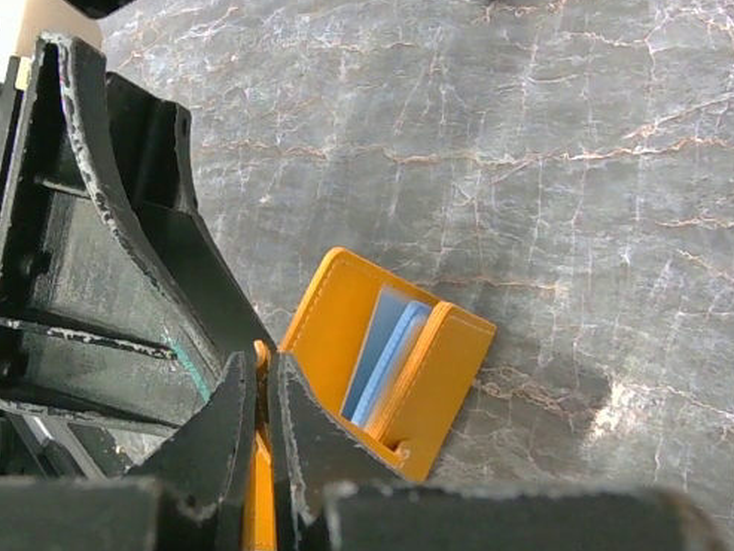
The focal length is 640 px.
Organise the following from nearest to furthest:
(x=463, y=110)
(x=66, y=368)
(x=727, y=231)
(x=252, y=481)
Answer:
1. (x=252, y=481)
2. (x=66, y=368)
3. (x=727, y=231)
4. (x=463, y=110)

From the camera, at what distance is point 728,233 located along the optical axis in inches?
8.18

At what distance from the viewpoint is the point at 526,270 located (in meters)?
0.240

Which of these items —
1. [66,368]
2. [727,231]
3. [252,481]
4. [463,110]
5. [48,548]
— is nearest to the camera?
[48,548]

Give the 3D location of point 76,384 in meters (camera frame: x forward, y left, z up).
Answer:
(0.172, 0.082, -0.031)

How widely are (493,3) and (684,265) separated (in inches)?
5.39

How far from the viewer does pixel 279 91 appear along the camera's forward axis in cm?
34.7

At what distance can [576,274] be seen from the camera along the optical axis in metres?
0.229

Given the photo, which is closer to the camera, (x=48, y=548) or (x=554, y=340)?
(x=48, y=548)

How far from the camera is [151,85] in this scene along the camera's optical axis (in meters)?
0.430

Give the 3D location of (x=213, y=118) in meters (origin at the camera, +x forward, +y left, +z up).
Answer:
(0.377, 0.092, 0.094)

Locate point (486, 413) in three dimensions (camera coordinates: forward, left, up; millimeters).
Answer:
(234, -41, -49)

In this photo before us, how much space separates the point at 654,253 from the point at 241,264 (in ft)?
0.620

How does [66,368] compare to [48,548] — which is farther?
[66,368]

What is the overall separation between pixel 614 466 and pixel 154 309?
14.6cm

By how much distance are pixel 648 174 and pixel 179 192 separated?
0.532ft

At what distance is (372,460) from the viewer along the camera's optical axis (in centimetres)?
8.5

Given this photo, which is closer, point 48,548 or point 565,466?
point 48,548

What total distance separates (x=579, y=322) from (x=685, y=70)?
0.292 ft

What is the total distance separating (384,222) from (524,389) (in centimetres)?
9.4

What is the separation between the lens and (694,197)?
21.6 centimetres

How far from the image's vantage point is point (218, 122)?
1.223ft

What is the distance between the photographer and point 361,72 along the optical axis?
1.032 ft
